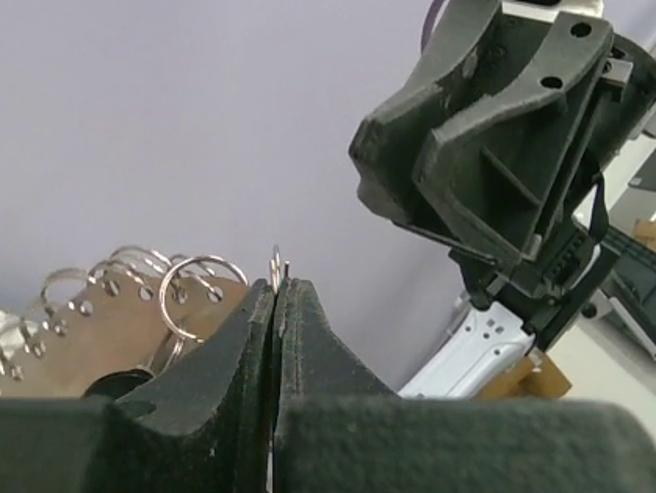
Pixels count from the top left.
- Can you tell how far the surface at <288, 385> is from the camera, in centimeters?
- 8.4 centimeters.
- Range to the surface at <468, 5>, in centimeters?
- 25.3 centimeters.
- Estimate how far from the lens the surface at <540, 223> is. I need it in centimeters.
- 24.0 centimeters.
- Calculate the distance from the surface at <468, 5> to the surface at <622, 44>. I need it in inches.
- 4.2 inches.
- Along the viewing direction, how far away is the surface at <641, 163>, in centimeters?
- 90.5 centimeters.
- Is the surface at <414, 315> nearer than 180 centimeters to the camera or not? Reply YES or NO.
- YES.
